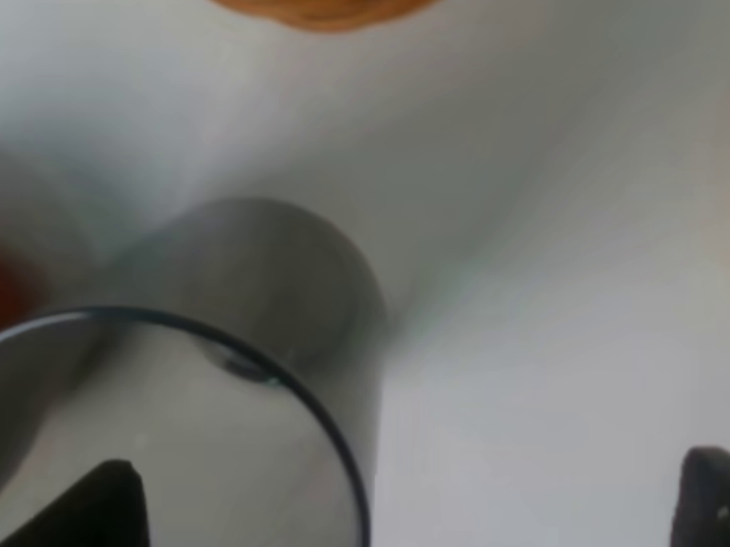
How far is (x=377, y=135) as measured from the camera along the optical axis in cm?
19.5

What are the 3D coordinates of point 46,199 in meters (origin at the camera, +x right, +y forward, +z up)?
(-0.081, 0.209, 0.019)

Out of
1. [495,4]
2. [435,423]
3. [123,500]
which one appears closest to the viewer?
[123,500]

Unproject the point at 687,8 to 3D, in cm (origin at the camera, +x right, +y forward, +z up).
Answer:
(7.1, 17.9, 5.8)

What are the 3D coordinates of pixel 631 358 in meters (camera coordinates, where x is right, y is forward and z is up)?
(0.067, 0.204, -0.021)

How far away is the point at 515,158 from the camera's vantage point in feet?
0.63

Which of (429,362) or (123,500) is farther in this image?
(429,362)

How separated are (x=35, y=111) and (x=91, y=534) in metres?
0.13

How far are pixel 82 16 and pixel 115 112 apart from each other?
0.075 feet

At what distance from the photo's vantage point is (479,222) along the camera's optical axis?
19.8cm

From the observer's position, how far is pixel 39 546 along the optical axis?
0.311 ft

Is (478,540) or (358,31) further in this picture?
(478,540)

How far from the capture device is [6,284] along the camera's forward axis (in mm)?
204

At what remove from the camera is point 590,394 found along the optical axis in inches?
8.18

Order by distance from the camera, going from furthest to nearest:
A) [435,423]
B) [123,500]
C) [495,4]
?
[435,423] → [495,4] → [123,500]

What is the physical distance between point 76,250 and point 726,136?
161 millimetres

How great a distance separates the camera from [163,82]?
0.20 meters

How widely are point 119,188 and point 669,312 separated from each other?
14.0 cm

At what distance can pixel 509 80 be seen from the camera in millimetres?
188

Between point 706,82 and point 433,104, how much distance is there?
0.06 metres

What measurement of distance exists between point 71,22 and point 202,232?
0.06m

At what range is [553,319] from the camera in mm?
203

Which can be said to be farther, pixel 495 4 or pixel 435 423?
pixel 435 423
